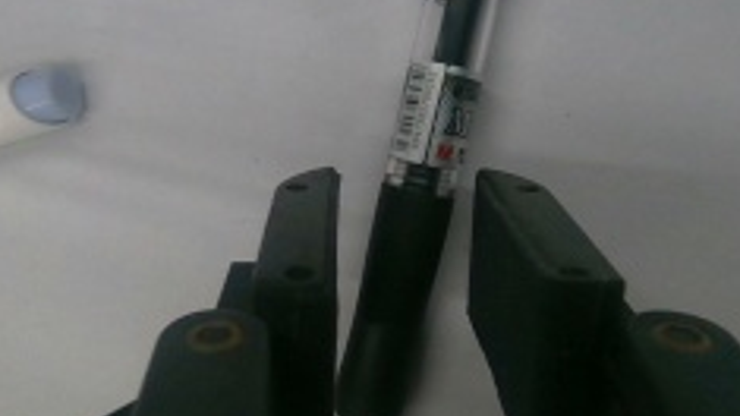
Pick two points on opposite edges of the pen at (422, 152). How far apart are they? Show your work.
Real size ~ 1.1 cm
Edge pixels: (392, 146), (460, 160)
Size in the image = sqrt((460 - 392)**2 + (160 - 146)**2) = 69 px
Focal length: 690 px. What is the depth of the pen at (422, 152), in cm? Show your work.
Depth = focal length * real size / size in the image = 690 * 1.1 / 69 = 11.0 cm
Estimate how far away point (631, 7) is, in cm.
10.4
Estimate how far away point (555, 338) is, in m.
0.07
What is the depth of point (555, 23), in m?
0.11
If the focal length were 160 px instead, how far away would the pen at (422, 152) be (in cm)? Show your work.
Depth = focal length * real size / size in the image = 160 * 1.1 / 69 = 2.6 cm
